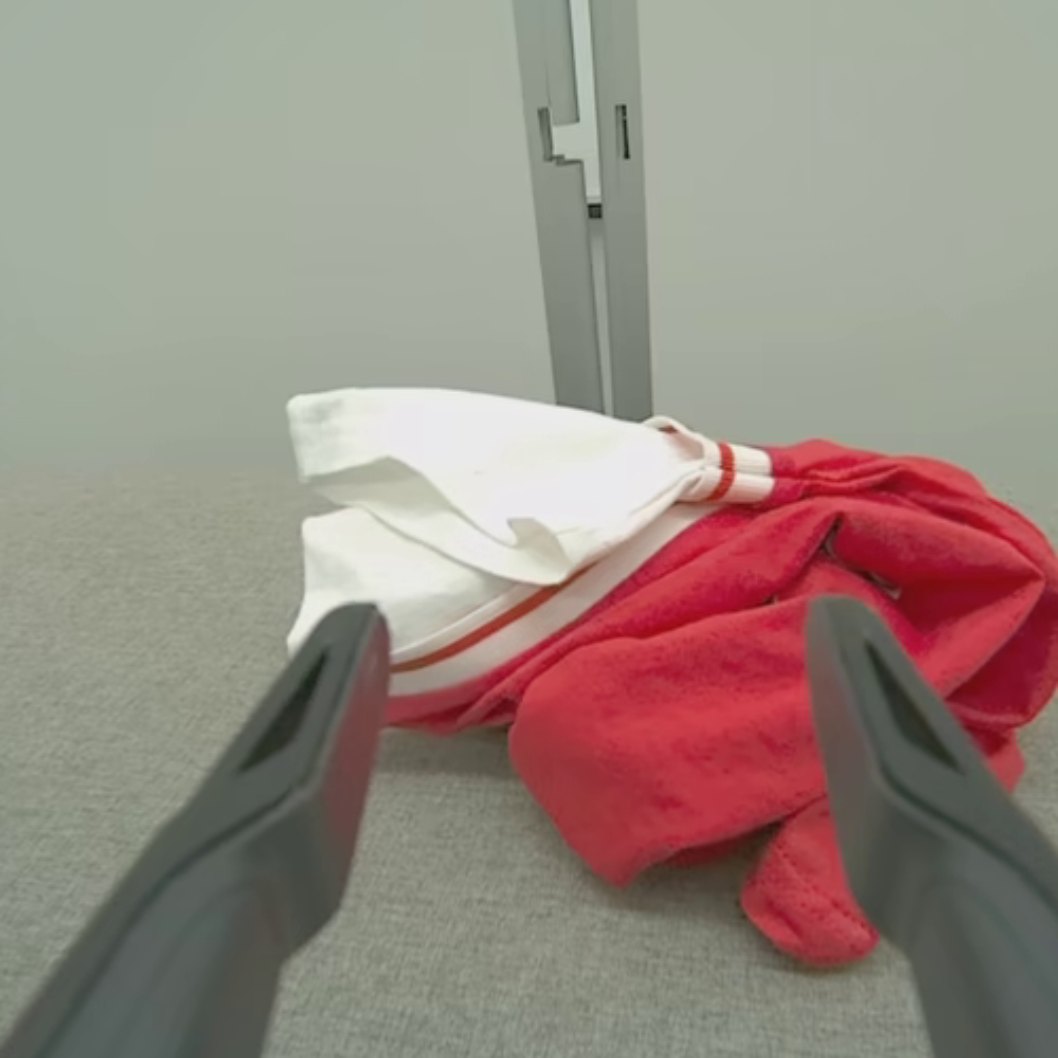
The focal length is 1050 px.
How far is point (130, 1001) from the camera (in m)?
0.066
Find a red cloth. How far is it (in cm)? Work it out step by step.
Position in the image: (657, 707)
Edge pixels: (607, 879), (961, 472)
Size in pixels = sqrt((961 - 607)**2 + (879 - 472)**2) = 539 px
Real size ~ 13.7 cm
Distance from the camera = focal length * real size / size in pixels = 1050 * 13.7 / 539 = 26.7 cm
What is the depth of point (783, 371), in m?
0.775
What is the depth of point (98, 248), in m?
0.850
